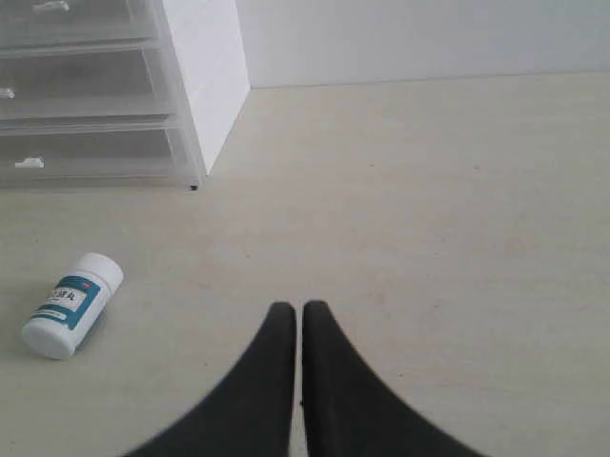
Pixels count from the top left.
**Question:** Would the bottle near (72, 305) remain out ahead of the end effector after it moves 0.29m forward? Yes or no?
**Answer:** No.

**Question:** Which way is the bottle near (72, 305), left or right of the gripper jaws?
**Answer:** Left.

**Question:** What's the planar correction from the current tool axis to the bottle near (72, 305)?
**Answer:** Left: 0.158m; down: 0.106m.

